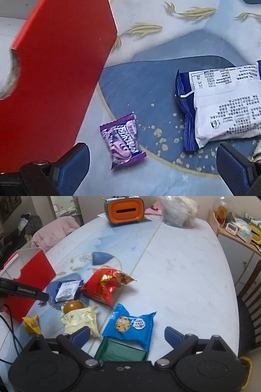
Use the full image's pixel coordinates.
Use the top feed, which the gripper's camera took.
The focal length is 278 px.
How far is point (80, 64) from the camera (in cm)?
19.5
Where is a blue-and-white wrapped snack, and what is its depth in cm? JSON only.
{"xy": [228, 103], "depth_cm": 19.8}
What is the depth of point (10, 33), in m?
0.269
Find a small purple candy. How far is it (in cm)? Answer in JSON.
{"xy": [123, 136], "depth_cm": 20.1}
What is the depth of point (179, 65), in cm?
23.6
